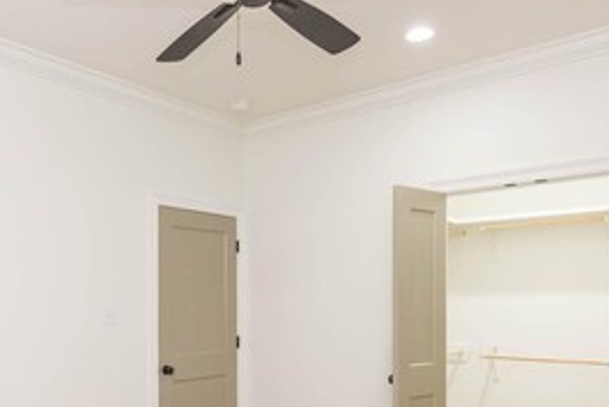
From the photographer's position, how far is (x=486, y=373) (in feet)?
17.9

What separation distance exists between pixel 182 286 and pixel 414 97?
207 cm

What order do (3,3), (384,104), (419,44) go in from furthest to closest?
(384,104), (419,44), (3,3)

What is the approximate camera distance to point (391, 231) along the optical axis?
13.5ft

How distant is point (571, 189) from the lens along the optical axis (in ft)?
17.4

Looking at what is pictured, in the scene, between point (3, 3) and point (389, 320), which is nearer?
point (3, 3)

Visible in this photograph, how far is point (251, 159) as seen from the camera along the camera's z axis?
5.12 meters

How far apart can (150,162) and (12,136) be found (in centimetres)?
109

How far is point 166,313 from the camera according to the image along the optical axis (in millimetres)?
4179

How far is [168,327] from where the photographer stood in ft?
13.7

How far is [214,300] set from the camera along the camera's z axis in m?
4.62

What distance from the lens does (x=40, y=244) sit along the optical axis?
3.41m

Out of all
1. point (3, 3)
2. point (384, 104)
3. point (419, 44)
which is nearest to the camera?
point (3, 3)

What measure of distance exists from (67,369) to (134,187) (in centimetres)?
136

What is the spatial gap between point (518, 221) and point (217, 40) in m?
2.99

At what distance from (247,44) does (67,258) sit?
5.49 ft

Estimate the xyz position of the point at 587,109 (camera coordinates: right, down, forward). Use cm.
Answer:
(153, -47, 384)

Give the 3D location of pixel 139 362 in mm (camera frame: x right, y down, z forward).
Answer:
(-1169, 1114, 3929)

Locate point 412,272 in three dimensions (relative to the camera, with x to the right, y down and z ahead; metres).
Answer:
(0.63, 0.46, 3.83)

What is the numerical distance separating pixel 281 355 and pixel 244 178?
4.98 feet

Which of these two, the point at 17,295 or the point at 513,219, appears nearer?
the point at 17,295

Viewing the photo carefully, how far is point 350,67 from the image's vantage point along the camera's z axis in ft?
13.5

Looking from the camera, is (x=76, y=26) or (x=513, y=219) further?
(x=513, y=219)
